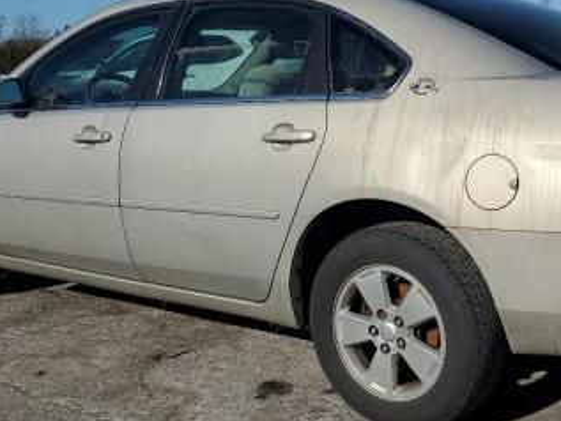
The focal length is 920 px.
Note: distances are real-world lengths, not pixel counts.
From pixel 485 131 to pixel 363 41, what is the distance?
664 mm

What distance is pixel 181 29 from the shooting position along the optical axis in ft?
12.5

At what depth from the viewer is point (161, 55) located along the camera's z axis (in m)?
3.82

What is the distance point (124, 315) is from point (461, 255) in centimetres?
218

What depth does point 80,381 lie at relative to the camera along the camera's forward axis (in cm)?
368

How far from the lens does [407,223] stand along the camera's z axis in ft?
9.69

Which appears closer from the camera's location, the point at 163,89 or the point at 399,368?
the point at 399,368

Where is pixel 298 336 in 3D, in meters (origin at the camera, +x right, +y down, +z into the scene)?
(0.08, 0.56, 4.09)

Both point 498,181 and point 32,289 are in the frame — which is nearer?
point 498,181

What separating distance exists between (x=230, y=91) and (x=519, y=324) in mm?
1453

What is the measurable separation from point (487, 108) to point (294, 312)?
3.52ft

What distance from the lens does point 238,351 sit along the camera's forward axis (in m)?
3.93

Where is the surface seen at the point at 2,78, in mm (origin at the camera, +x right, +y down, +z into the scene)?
(-1278, -610, 4387)

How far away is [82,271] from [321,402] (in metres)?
1.37

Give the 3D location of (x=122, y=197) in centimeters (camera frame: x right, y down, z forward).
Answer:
(-63, -5, 376)

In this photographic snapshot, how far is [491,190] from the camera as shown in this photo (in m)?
2.68

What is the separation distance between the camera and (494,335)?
278 centimetres

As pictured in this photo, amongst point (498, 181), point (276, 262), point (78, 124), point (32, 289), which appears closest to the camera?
point (498, 181)

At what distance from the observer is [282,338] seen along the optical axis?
13.3ft

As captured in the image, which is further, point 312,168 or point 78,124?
point 78,124

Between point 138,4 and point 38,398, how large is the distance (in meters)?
1.70

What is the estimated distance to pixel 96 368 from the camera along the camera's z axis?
381 cm

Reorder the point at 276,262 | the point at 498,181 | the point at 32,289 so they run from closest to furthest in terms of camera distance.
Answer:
the point at 498,181
the point at 276,262
the point at 32,289
